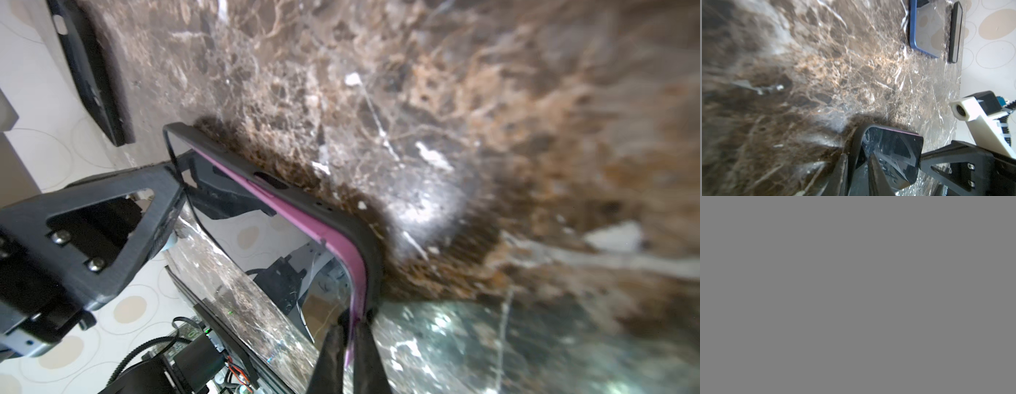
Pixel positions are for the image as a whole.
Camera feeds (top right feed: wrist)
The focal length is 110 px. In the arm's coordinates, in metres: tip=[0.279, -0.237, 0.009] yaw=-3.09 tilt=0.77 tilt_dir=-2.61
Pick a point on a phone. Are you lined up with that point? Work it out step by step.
Phone: pixel (892, 152)
Spot straight below the gripper: (856, 161)
Error right in the picture ≈ 0.052 m
Error up in the picture ≈ -0.014 m (measured parallel to the ground, though from here the point appears above the landing spot)
Picture right, in the arm's axes = (cos(yaw), sin(yaw)) = (cos(-3.09), sin(-3.09)) = (-0.999, -0.052)
Picture up, in the arm's axes = (-sin(yaw), cos(yaw)) = (0.052, -0.999)
Move = error right · picture right + error up · picture up = 0.052 · (-0.999, -0.052) + (-0.014) · (0.052, -0.999) = (-0.053, 0.011) m
New position = tip + move = (0.279, -0.237) + (-0.053, 0.011) = (0.226, -0.226) m
Length of the move = √((-0.053)² + 0.011²) = 0.054 m
Lined up (within 0.02 m)? 0.054 ≥ 0.02, so no
